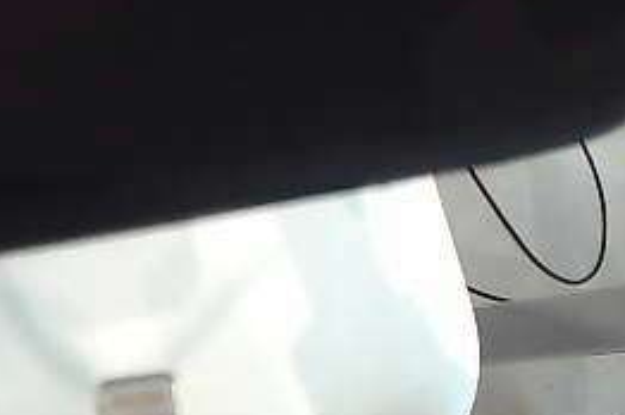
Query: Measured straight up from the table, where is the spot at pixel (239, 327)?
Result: 0.0 inches
